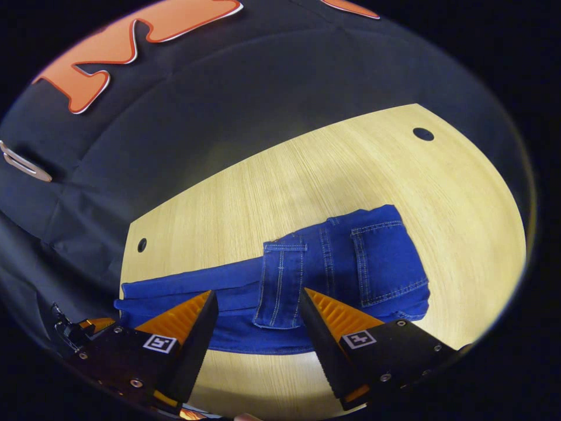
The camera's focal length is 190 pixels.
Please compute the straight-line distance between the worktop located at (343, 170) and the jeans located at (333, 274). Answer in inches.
roughly 8.7 in
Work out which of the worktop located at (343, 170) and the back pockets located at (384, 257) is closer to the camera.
the back pockets
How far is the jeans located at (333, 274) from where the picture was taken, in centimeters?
roughly 20.9 cm
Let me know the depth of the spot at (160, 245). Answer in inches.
roughly 16.4 in
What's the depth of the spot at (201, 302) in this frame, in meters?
roughly 0.111 m
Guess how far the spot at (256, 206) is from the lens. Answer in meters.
roughly 0.367 m
